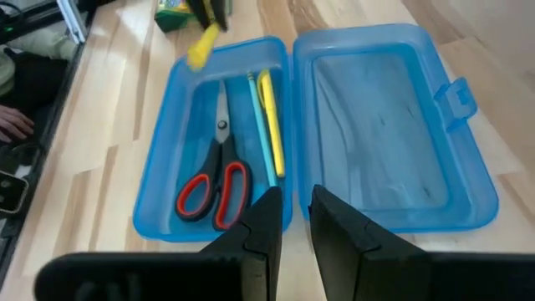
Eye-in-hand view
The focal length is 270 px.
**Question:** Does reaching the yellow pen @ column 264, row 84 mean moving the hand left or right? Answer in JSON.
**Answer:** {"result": "left"}

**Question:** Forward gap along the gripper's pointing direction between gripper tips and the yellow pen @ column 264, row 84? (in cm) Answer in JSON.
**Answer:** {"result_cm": 21.6}

